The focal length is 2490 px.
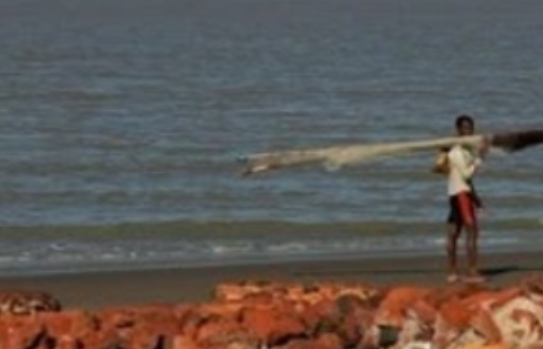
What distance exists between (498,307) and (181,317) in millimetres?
1745

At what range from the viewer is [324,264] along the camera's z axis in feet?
78.7

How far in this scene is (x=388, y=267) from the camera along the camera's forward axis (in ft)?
75.9

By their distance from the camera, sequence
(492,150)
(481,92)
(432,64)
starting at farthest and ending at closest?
(432,64)
(481,92)
(492,150)

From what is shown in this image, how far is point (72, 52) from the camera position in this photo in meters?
80.1

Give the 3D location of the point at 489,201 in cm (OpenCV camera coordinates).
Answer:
(269, 34, 3074)

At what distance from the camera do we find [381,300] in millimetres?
13815

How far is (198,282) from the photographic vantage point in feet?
71.9

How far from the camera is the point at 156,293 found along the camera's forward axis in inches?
823

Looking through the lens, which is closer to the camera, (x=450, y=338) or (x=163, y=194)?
(x=450, y=338)

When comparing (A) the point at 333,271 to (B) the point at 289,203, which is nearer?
(A) the point at 333,271

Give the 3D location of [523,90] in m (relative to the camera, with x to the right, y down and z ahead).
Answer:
(6.06, -2.02, 59.64)

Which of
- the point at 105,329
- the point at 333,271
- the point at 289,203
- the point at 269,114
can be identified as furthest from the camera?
the point at 269,114

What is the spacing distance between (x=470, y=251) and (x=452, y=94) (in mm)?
37936

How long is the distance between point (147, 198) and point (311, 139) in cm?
1140

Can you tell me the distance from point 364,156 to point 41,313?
10.7 feet

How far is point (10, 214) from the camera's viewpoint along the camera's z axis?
30.1 meters

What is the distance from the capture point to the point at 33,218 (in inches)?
1167

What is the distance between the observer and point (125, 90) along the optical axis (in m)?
57.3

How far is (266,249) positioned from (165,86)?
106 ft

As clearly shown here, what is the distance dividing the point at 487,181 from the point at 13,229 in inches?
277

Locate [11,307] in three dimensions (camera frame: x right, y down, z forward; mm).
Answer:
(-1579, 812, 15161)

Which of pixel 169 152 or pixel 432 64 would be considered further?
pixel 432 64
